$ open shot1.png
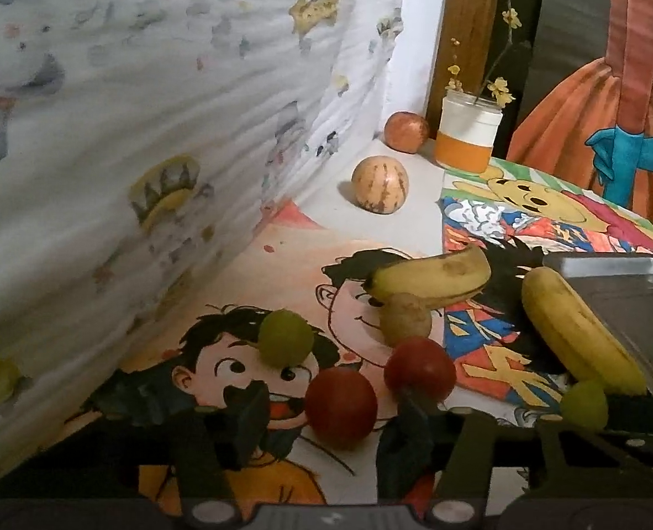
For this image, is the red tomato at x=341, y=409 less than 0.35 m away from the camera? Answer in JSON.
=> {"value": true}
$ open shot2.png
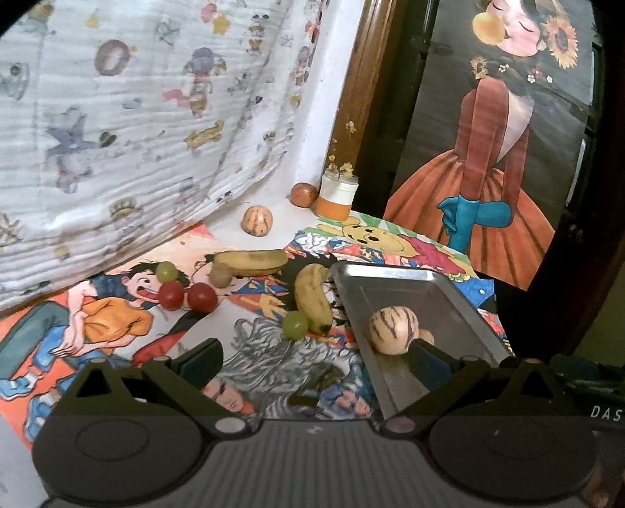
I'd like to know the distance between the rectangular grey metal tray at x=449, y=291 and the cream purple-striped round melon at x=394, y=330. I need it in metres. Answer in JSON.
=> {"value_m": 0.214}
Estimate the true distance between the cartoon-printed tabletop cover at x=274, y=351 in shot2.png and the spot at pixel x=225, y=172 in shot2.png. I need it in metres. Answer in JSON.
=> {"value_m": 0.293}
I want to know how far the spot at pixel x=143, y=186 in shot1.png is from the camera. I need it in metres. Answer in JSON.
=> {"value_m": 0.114}
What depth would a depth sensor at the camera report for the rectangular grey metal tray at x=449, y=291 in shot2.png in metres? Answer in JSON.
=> {"value_m": 0.427}
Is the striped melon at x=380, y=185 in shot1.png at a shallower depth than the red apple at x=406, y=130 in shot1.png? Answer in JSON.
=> {"value": true}
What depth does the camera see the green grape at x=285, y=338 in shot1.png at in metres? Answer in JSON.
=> {"value_m": 0.182}
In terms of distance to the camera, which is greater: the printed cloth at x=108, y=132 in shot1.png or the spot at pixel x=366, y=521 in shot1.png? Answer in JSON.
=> {"value": "printed cloth at x=108, y=132 in shot1.png"}
